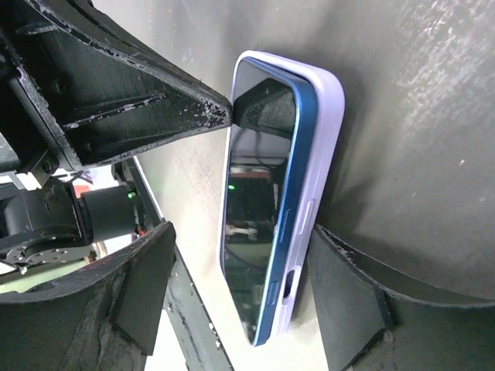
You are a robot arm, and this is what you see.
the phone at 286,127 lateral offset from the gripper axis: right by 1.8 cm
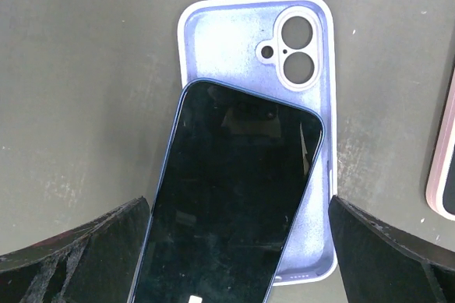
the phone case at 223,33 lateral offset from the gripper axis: left by 0.8 cm
